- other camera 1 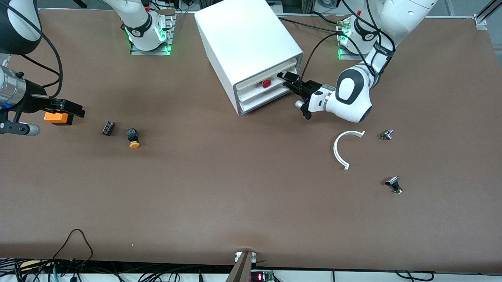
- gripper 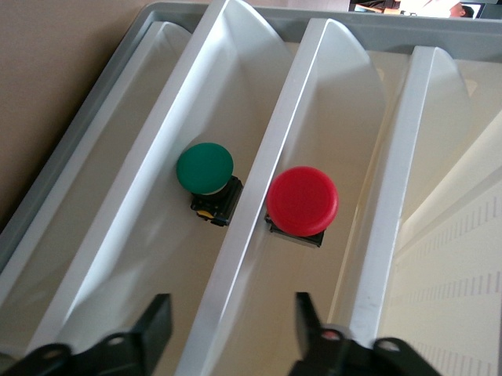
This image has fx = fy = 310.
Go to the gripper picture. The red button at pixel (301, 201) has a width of 0.037 meters.
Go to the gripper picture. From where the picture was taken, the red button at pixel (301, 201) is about 0.158 meters away.
